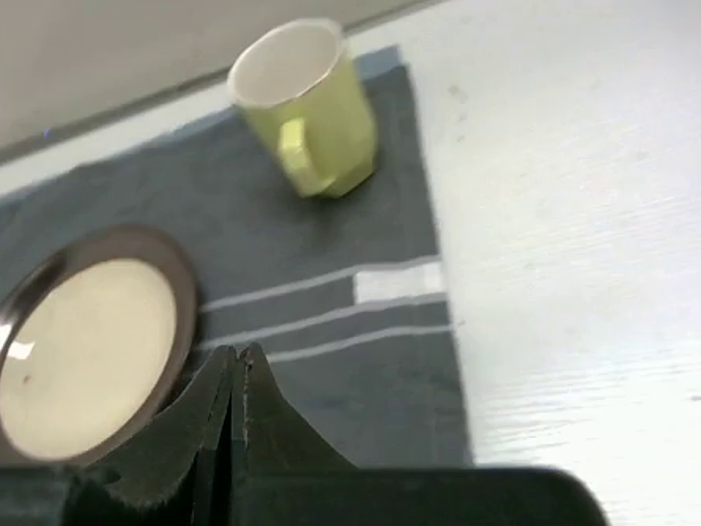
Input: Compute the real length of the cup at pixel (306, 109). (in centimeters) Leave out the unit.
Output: 12.5
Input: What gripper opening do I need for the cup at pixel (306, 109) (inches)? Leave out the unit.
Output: 3.1
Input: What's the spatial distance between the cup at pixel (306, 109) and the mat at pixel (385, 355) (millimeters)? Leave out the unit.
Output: 160
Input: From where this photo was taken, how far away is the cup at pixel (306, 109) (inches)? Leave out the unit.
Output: 15.4
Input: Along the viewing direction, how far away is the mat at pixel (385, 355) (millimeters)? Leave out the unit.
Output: 378
